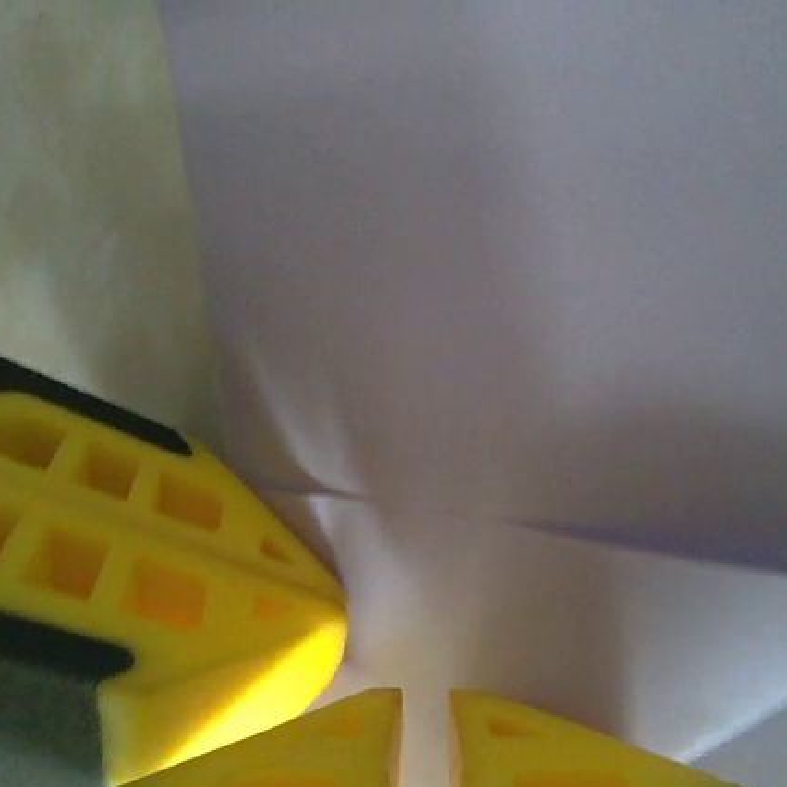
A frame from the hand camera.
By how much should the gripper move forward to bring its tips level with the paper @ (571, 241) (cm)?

Looks like 1.4 centimetres.

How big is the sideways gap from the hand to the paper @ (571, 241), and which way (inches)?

0.6 inches to the right, approximately.

